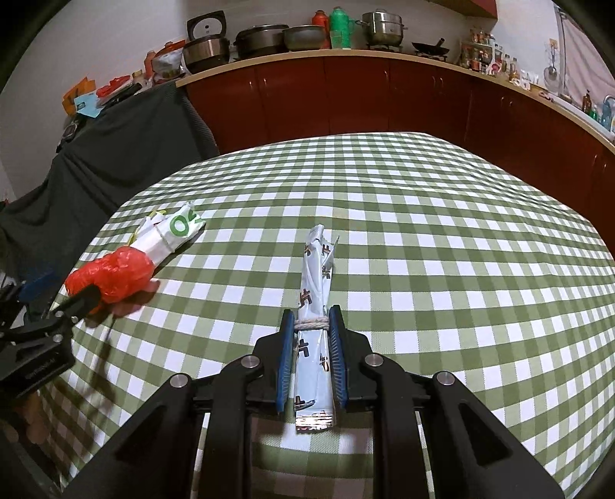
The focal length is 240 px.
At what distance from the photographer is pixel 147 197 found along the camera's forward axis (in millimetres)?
289

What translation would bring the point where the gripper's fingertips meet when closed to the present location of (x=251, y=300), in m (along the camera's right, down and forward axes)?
(-0.041, -0.008, 0.025)

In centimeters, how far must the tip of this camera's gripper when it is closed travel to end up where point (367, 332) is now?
3.3

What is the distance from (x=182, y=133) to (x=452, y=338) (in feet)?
4.323

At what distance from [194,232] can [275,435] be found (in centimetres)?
17.6

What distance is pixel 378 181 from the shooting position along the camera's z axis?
26.0 centimetres

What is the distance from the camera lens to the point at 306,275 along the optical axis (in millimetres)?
132

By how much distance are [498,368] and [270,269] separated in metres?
0.173

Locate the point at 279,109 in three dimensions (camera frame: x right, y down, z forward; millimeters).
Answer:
(-160, -765, 1028)

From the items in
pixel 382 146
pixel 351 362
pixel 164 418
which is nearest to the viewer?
pixel 164 418

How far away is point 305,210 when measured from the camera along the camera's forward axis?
0.208 metres

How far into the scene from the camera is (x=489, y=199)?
0.212 m

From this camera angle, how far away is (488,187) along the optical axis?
0.797 ft

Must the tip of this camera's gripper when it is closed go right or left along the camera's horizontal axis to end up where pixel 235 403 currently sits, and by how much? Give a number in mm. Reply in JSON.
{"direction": "left", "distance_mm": 23}

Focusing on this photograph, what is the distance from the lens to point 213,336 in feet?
0.452

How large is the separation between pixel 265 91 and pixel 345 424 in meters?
1.265

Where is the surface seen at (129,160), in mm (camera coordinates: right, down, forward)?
(-991, -538, 923)

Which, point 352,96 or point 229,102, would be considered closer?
point 229,102

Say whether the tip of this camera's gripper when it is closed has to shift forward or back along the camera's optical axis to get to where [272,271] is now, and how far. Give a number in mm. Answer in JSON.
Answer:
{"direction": "forward", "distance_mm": 40}

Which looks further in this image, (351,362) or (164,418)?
(351,362)

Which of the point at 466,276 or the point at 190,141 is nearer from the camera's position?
the point at 466,276

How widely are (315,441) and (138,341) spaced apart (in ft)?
0.463

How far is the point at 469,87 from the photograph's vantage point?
1026 millimetres

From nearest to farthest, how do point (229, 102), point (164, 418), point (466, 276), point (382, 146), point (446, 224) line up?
point (164, 418), point (466, 276), point (446, 224), point (382, 146), point (229, 102)

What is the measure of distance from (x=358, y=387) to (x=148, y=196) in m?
0.373

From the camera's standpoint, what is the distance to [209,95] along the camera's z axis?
0.876 m

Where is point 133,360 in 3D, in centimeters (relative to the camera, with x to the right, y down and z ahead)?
(-12.9, 7.4, 12.3)
